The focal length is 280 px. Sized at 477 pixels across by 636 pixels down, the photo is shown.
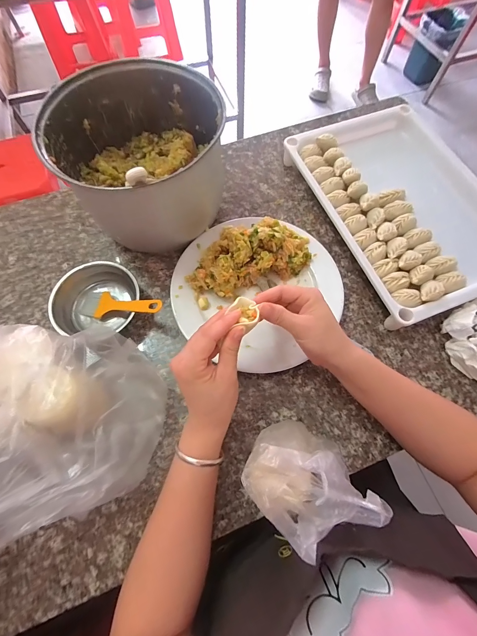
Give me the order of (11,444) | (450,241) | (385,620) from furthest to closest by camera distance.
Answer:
1. (450,241)
2. (11,444)
3. (385,620)

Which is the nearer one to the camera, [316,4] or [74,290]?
[74,290]

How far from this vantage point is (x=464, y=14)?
60.05 inches

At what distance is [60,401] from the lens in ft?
1.021

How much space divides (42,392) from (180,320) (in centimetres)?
17.8

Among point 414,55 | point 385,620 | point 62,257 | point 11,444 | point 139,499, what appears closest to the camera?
point 385,620

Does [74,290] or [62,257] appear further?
[62,257]

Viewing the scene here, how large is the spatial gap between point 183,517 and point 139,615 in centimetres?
7.8

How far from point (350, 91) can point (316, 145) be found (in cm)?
167.6

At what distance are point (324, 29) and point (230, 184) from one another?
174.5 centimetres

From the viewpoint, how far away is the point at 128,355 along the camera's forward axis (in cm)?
37.4

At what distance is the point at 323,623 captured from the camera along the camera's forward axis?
0.219m

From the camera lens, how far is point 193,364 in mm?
263

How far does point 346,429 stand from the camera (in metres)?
0.367

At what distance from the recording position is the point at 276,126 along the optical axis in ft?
5.927

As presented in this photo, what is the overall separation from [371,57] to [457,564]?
2153 mm

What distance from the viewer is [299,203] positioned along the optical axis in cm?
50.0

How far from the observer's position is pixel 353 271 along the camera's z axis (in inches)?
17.77

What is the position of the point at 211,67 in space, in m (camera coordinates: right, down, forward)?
(-0.142, -1.315, 1.465)

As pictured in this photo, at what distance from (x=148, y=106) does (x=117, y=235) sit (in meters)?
0.217

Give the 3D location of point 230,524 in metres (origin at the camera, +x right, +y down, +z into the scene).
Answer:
(-0.010, 0.242, 0.329)

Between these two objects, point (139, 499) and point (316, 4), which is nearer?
point (139, 499)

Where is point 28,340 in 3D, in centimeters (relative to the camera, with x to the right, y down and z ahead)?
(-24.7, 2.7, 32.8)
